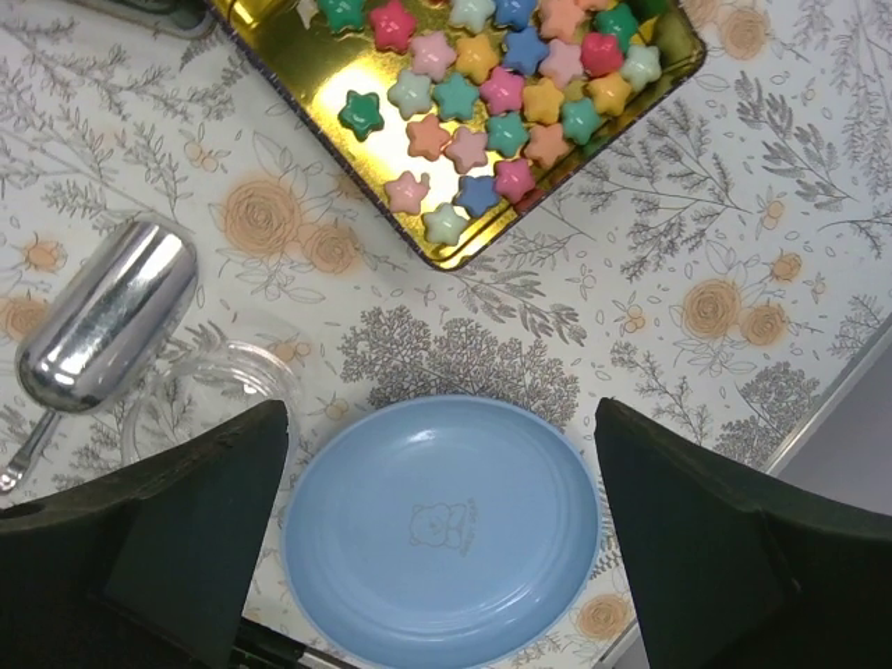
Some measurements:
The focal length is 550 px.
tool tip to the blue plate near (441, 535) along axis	0.053 metres
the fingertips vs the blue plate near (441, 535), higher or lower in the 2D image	Higher
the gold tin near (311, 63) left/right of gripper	Left
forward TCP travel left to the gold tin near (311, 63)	0.207 metres
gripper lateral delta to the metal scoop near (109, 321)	0.174 metres left
